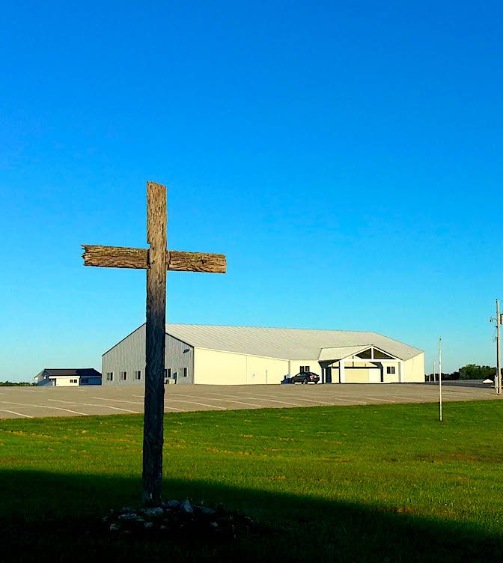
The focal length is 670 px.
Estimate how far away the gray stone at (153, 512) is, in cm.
730.9
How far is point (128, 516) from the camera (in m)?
7.188
